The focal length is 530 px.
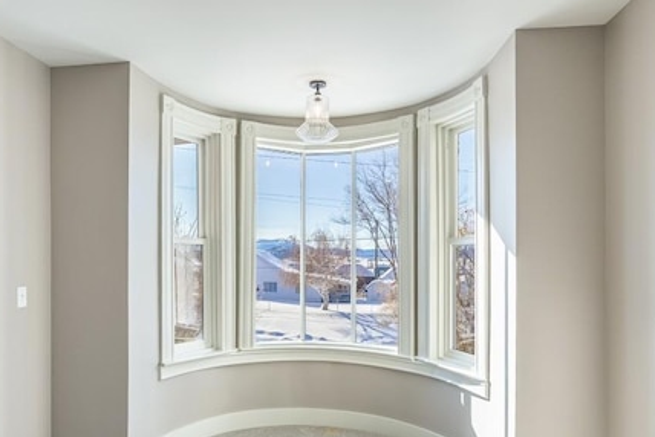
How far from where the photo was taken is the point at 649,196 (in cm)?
237

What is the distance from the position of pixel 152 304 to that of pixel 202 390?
0.88 m

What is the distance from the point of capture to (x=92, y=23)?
8.57 ft

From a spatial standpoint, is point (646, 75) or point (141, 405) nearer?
point (646, 75)

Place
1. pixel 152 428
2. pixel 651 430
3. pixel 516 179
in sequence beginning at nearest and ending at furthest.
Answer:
pixel 651 430 → pixel 516 179 → pixel 152 428

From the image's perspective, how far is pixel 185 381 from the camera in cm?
365

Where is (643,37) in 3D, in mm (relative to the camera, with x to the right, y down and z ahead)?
(1318, -756, 2460)

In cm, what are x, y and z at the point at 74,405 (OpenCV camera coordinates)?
(-154, 114, 305)

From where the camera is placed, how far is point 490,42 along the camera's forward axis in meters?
2.97

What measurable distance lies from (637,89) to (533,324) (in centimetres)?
114

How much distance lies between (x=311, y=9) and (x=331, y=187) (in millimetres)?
2114

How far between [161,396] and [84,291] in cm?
89

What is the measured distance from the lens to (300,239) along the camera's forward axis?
4483 millimetres

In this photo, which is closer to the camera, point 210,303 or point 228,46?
point 228,46

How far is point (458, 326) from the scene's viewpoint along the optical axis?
3.78m

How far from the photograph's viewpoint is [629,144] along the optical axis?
2.53 metres

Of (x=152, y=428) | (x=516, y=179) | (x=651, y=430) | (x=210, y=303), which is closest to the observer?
(x=651, y=430)

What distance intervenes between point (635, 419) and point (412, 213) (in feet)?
6.53

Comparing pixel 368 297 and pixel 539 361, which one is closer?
pixel 539 361

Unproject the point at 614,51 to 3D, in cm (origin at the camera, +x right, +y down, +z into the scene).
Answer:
(133, -78, 271)

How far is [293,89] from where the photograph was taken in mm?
3669

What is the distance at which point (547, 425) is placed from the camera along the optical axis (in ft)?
8.76

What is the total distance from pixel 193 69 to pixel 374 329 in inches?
94.8
